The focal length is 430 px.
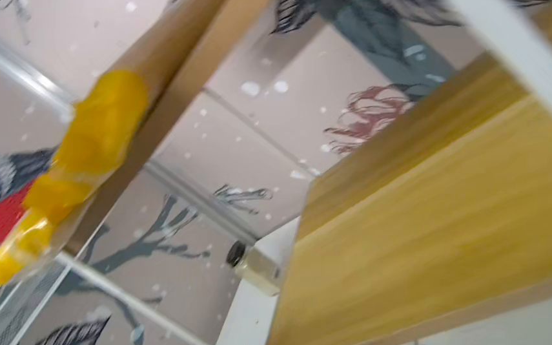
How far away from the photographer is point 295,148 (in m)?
0.844

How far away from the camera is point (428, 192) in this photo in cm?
29.8

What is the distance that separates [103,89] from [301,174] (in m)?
0.726

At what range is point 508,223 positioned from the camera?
22.7 cm

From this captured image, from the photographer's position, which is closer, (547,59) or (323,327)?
(547,59)

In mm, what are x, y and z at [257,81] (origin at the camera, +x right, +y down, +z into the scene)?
(-31, -154, 760)

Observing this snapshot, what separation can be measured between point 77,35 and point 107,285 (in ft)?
2.184

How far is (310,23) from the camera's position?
0.645 m

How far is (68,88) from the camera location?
94.0 centimetres

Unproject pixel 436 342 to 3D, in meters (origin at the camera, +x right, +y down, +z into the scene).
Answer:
(0.157, 0.152, 0.446)

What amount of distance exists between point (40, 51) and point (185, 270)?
53.2cm

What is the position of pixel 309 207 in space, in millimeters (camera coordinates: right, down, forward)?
(34, 30, 449)

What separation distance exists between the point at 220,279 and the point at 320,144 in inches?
16.00

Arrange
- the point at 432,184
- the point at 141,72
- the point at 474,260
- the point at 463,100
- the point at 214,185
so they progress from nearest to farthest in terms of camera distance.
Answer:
the point at 141,72
the point at 474,260
the point at 432,184
the point at 463,100
the point at 214,185

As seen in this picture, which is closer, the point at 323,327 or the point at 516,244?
the point at 516,244

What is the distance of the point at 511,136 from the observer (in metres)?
0.258

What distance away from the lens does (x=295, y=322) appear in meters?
0.352

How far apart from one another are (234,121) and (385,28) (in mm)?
357

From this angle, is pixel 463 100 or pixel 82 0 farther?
pixel 82 0

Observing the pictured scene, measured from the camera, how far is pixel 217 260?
1.038m

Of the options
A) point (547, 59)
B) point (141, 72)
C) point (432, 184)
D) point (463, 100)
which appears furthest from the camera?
point (463, 100)

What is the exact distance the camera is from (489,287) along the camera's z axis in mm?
218

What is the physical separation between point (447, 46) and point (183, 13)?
49.8 centimetres
